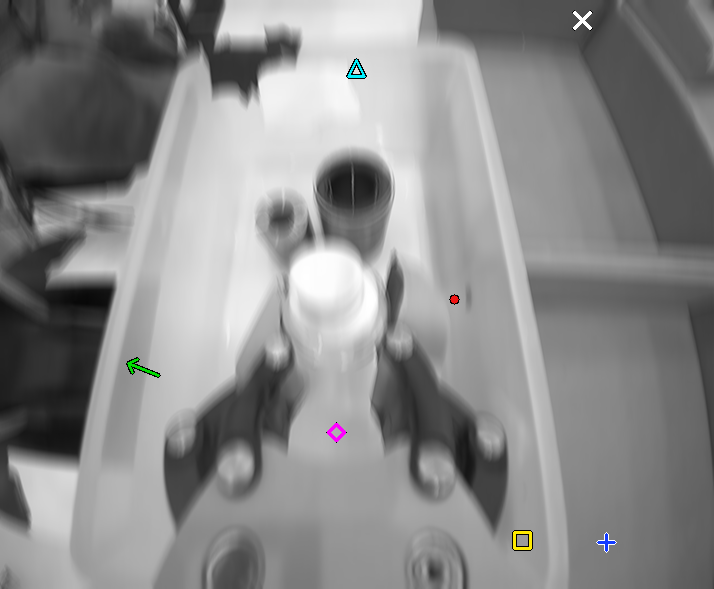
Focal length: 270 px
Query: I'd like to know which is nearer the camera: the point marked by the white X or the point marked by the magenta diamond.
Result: point marked by the magenta diamond
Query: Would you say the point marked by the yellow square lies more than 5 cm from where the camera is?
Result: Yes.
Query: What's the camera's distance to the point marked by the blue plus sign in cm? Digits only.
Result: 15.5
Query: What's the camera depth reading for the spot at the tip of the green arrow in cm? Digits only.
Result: 12.3
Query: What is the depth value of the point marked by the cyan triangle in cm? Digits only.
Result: 17.7
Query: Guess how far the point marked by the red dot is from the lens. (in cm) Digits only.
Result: 18.3
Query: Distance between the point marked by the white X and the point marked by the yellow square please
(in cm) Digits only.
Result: 48.1
